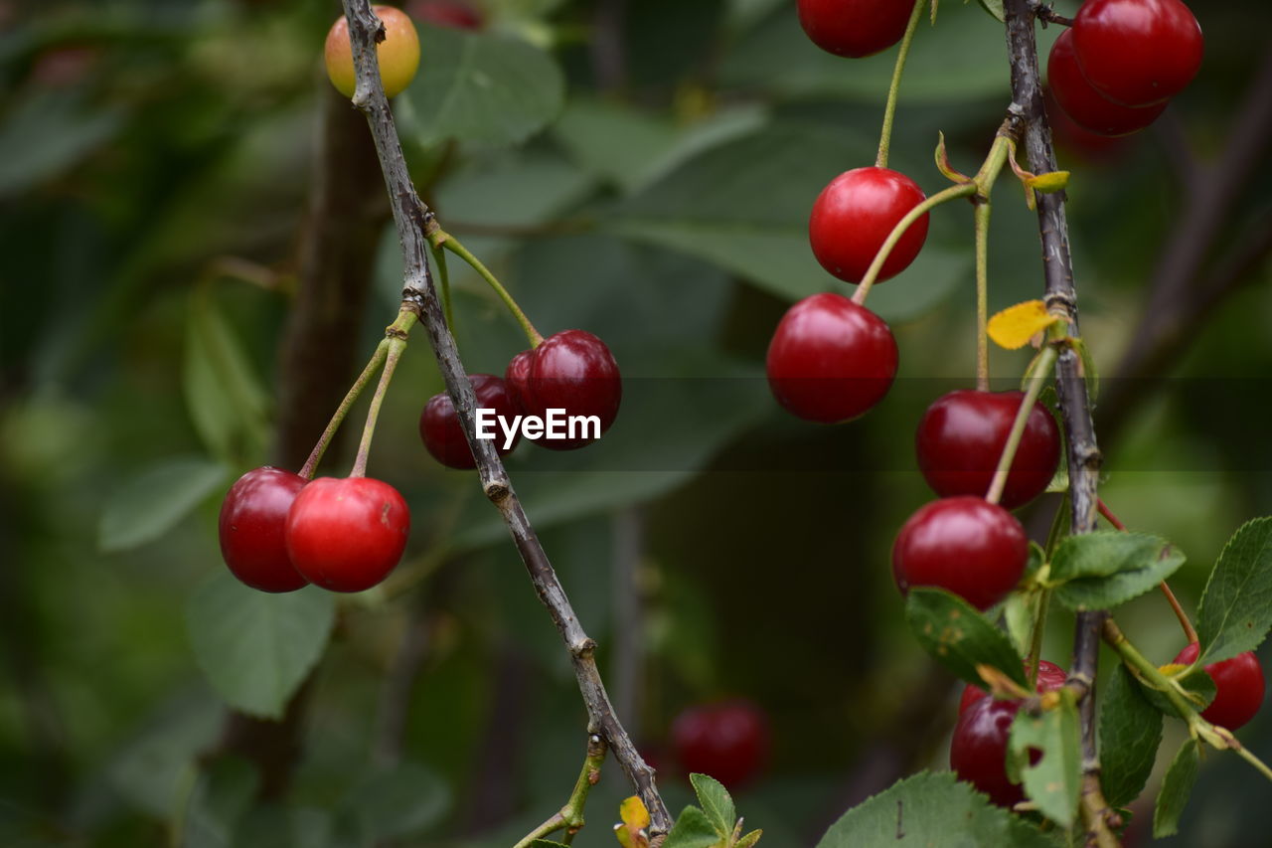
Q1. How far does the green leaf seen at (931, 817) sit from the cherry stem seen at (1022, 421)? I need it in cm. No need to be exact.
A1. My estimate is 6cm.

Q2. How far is the cherry seen at (981, 444) to the green stem seen at (382, 387)? I need it in cm. No need to be exact.
A2. Just about 8cm.

